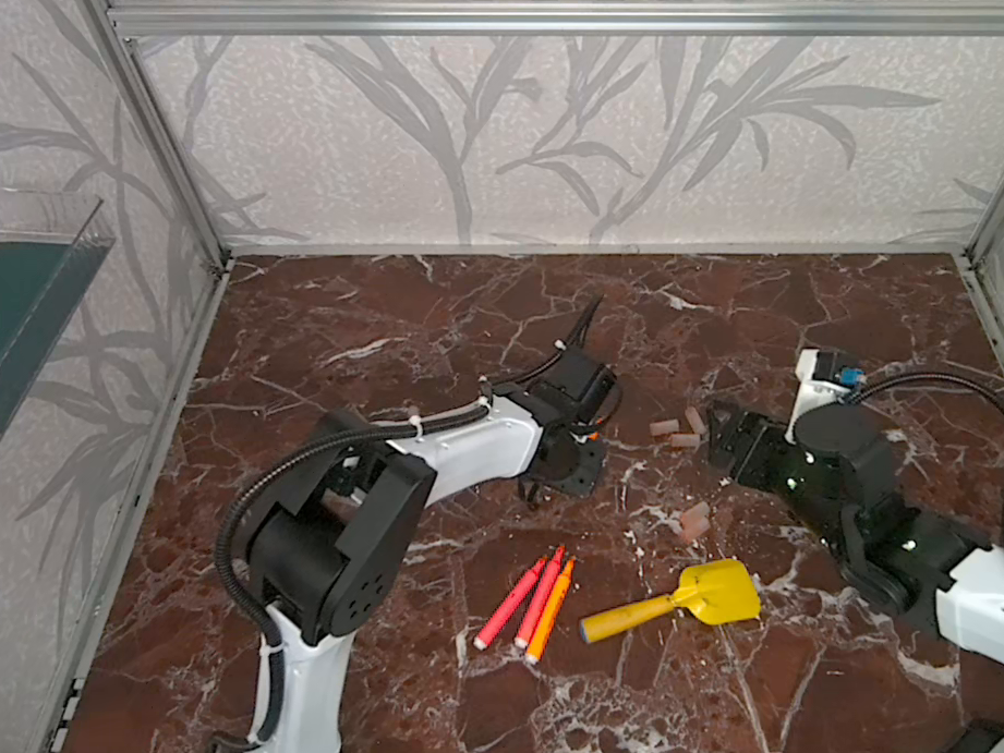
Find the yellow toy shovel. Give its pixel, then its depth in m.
(720, 592), 0.898 m
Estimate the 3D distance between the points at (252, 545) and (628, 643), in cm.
47.3
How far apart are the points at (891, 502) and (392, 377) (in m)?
0.68
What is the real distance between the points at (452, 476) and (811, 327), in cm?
70.6
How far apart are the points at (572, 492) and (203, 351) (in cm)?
58.8
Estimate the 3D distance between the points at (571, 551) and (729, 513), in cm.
19.6
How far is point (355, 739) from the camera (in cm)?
80.3
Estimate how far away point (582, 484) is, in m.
0.89
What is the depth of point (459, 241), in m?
1.27
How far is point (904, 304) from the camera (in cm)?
117.7
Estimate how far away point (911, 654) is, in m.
0.86
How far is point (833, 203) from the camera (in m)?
1.23
